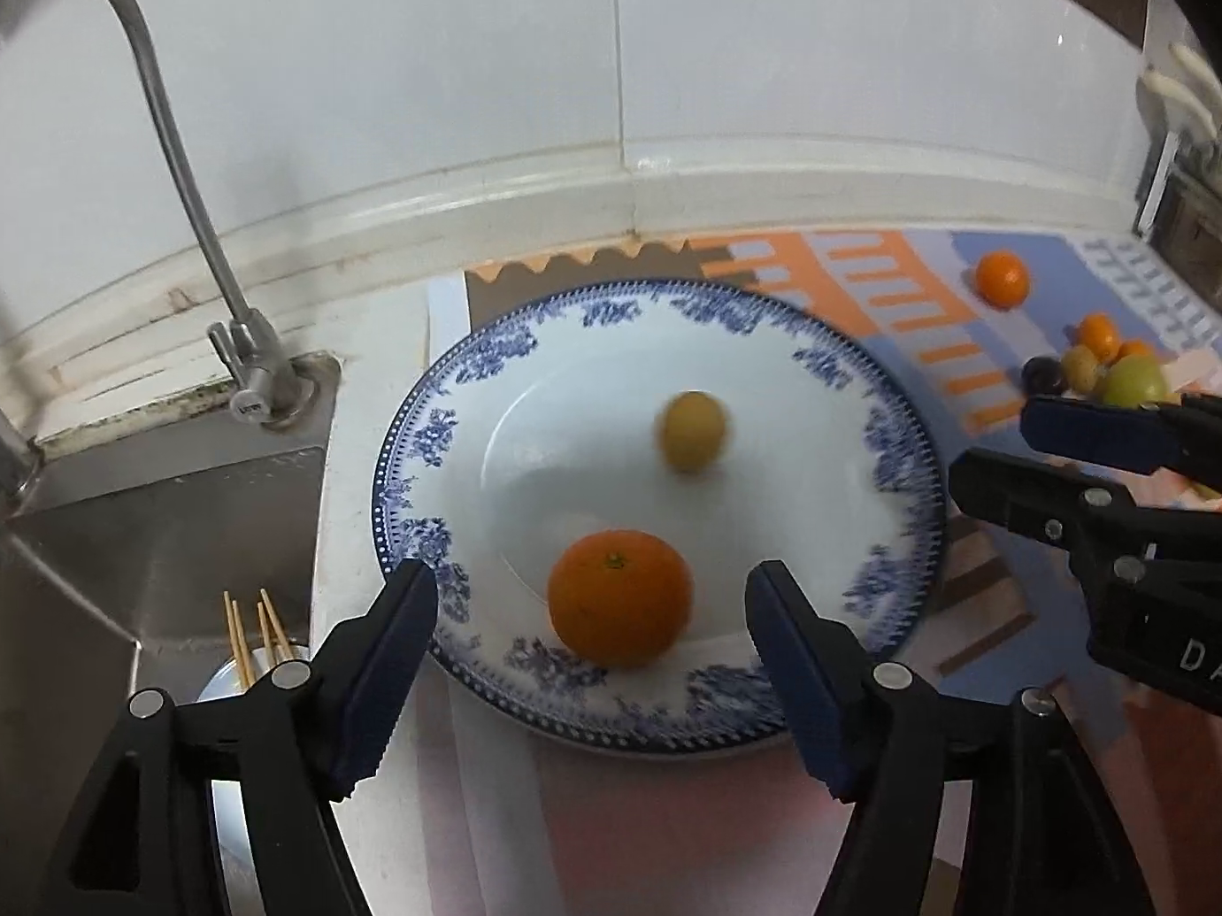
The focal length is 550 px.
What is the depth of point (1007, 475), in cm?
10.4
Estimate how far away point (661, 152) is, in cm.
31.0
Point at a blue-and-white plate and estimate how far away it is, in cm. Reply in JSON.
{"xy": [520, 447], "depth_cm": 21.2}
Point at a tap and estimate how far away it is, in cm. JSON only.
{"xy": [270, 391], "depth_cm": 23.2}
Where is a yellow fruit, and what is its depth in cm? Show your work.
Location: (693, 427)
Edge pixels: (672, 468), (712, 396)
Size in pixels = sqrt((712 - 672)**2 + (468 - 396)**2) = 82 px
Real size ~ 3.1 cm
Depth = focal length * real size / size in pixels = 550 * 3.1 / 82 = 20.8 cm
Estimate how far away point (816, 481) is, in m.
0.193
